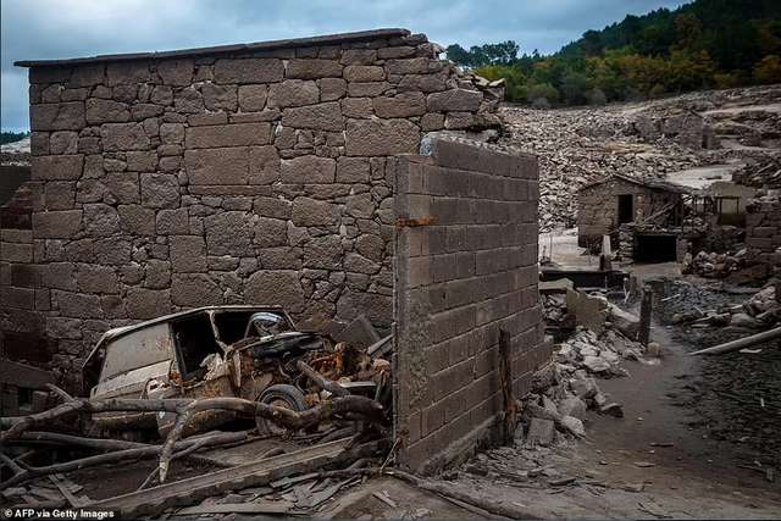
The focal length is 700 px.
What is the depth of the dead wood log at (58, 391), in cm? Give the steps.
Endpoints: (46, 383), (72, 401)
Real size ≈ 25.0 cm
Apparent size = √((72 − 46)² + (401 − 383)²) = 32 px
Distance from the camera = focal length × real size ÷ apparent size = 700 × 25.0 ÷ 32 = 546.9 cm
